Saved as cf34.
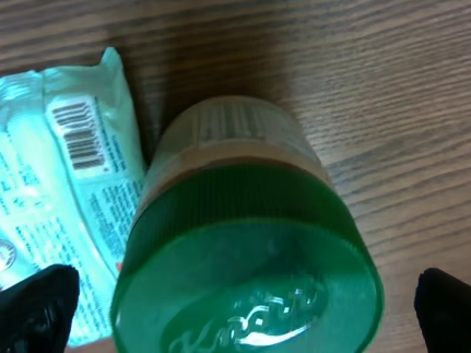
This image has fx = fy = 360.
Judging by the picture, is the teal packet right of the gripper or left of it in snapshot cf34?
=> left
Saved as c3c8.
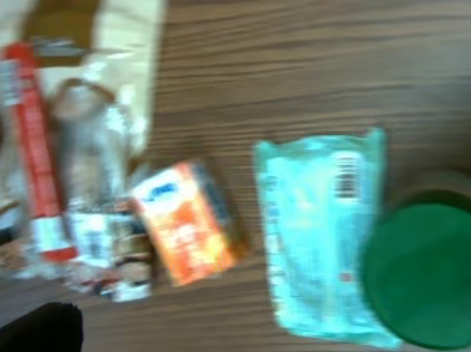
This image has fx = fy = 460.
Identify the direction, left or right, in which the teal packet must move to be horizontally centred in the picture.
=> left
